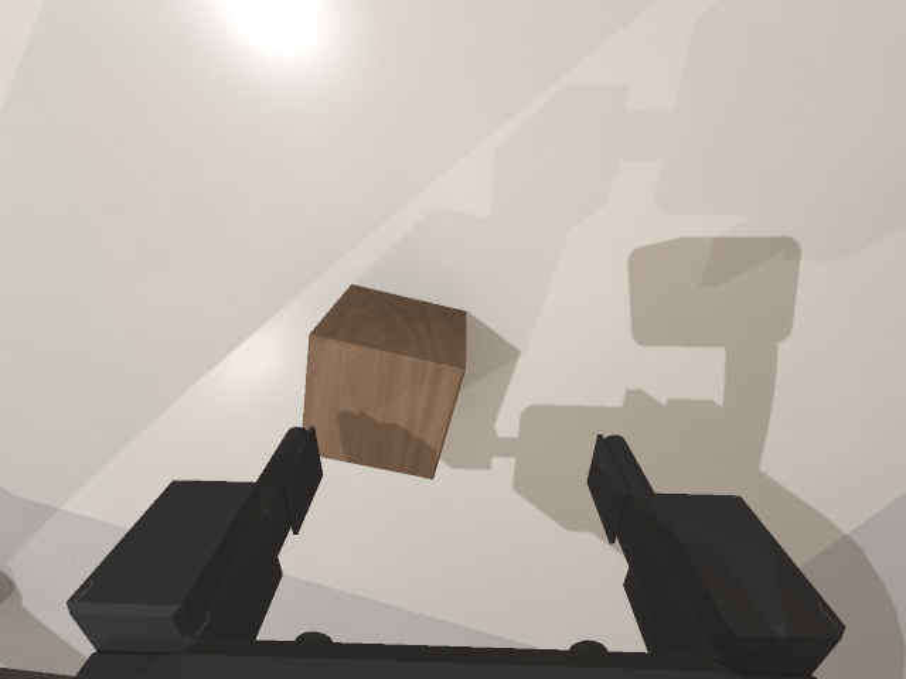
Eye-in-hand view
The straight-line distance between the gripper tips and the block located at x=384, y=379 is 2.9 cm.
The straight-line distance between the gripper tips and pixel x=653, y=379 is 10.2 cm.
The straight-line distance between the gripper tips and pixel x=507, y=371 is 6.5 cm.
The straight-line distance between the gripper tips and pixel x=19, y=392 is 21.2 cm.
